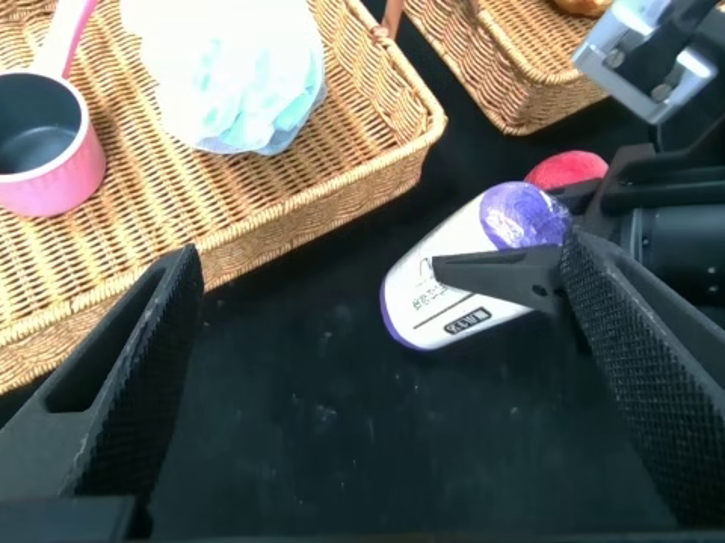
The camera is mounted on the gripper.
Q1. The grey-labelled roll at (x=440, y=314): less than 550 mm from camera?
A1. Yes.

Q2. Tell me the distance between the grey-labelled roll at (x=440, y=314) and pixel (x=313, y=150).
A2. 187 mm.

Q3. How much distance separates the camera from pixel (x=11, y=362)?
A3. 274 mm.

